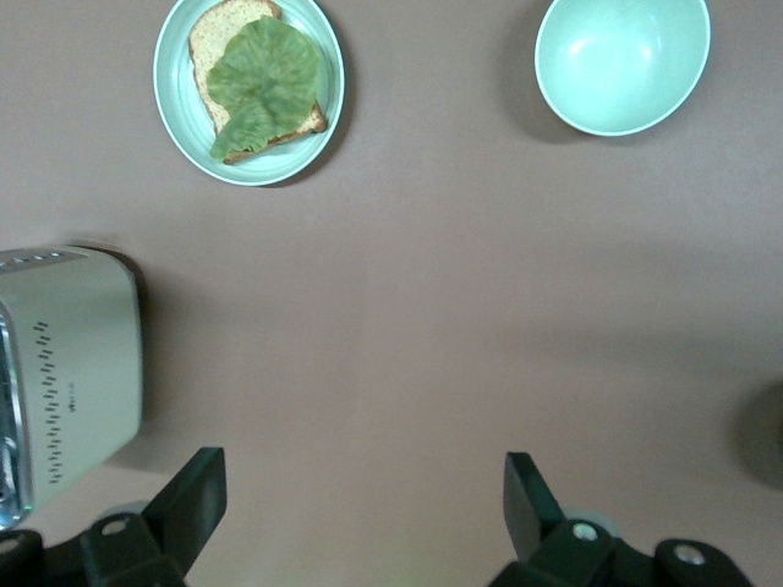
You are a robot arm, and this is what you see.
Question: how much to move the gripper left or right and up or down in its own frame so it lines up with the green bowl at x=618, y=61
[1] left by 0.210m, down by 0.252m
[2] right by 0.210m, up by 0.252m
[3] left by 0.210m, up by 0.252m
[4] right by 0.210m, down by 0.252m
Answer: [2]

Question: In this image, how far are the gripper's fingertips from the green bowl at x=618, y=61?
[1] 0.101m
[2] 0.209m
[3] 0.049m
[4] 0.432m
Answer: [4]

